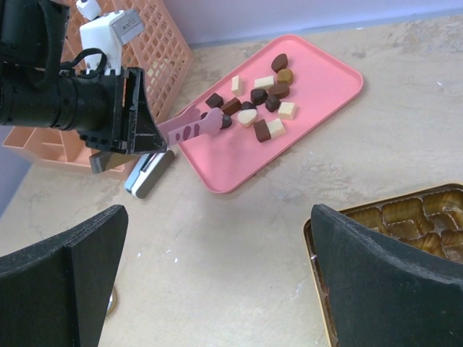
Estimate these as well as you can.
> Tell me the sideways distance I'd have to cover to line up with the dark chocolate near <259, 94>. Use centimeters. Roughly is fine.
Right 7 cm.
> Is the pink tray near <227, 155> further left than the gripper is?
No.
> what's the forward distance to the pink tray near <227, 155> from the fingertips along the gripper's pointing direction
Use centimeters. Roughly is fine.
28 cm.
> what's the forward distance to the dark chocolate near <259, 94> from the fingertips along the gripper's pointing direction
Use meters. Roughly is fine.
0.38 m.
